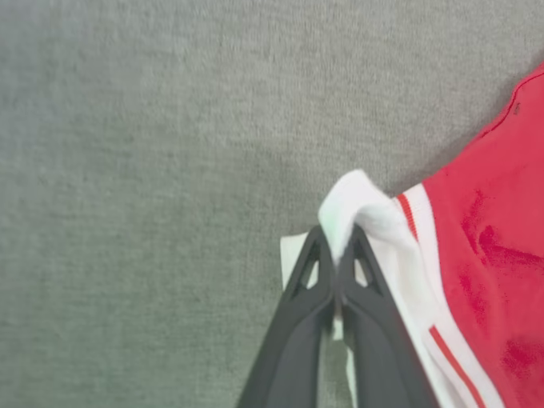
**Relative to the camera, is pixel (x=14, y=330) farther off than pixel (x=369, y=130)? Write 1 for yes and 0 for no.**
0

